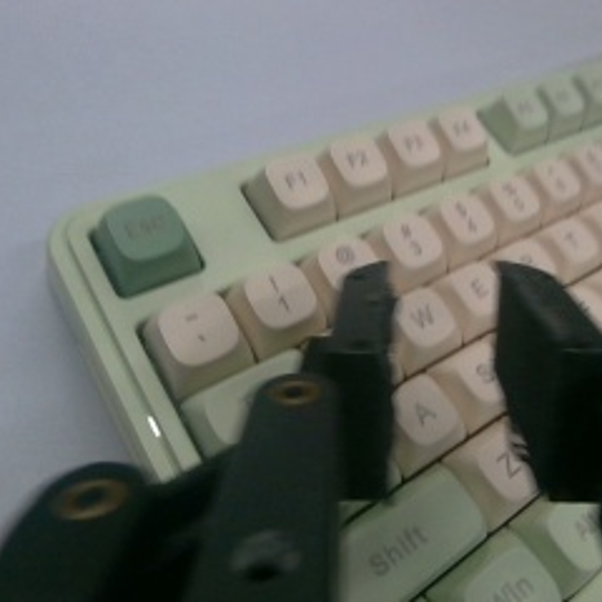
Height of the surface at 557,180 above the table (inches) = 1.4
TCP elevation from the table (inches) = 1.8
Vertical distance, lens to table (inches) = 5.4
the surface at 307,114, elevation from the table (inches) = 0.0
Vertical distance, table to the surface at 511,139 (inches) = 1.3
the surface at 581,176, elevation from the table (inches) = 1.4
